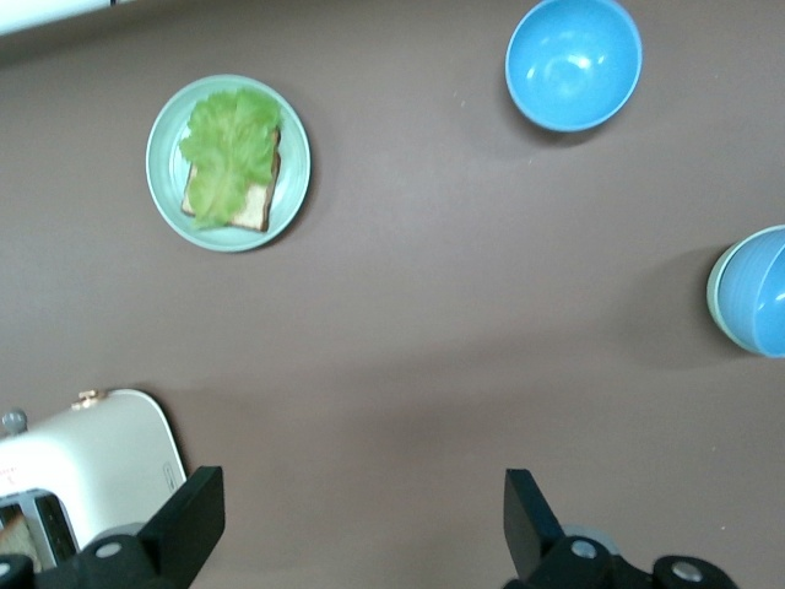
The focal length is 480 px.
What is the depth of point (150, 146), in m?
0.569
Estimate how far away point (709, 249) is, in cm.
53.3
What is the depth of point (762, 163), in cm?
51.8
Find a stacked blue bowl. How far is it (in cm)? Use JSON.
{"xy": [758, 292], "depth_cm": 44.6}
